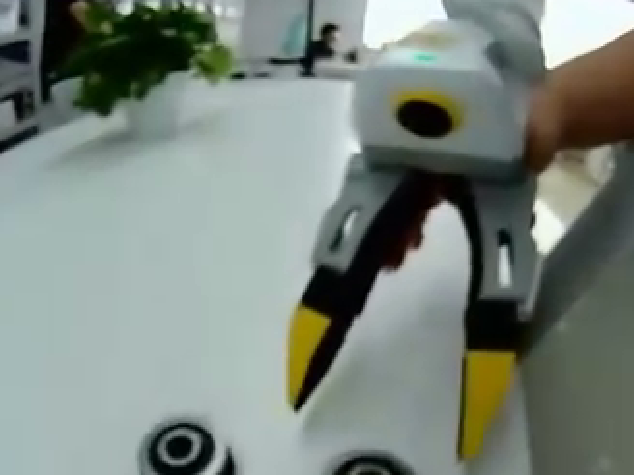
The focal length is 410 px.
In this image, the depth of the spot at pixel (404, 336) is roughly 9.9 inches.
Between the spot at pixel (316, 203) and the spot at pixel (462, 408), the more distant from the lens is the spot at pixel (316, 203).
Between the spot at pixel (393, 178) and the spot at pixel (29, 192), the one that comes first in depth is the spot at pixel (393, 178).
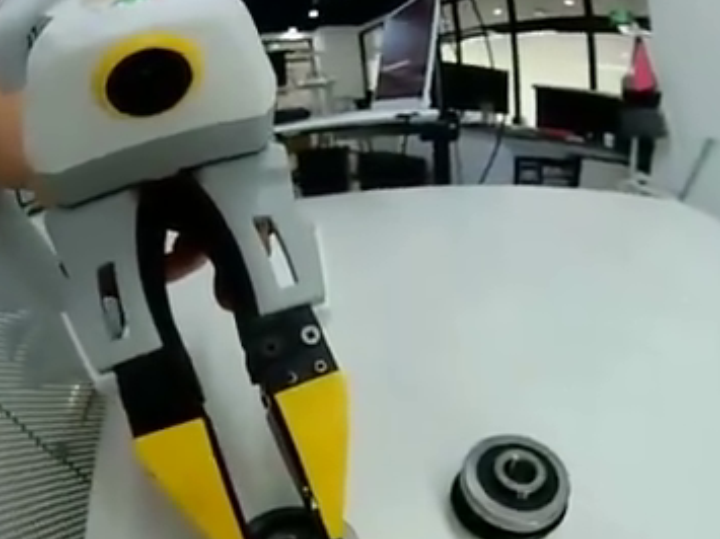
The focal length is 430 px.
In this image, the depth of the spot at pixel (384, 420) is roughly 7.2 inches.
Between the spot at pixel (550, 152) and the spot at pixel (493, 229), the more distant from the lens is the spot at pixel (550, 152).
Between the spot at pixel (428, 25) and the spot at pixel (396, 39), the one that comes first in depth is the spot at pixel (428, 25).
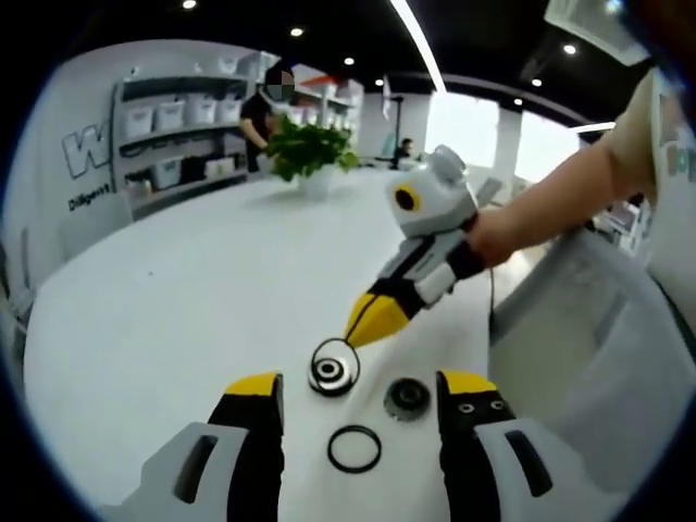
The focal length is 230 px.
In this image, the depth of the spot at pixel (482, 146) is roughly 150.3 inches.
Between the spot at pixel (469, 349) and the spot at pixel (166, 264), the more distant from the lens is the spot at pixel (166, 264).
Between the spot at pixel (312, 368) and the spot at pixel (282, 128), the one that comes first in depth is the spot at pixel (312, 368).
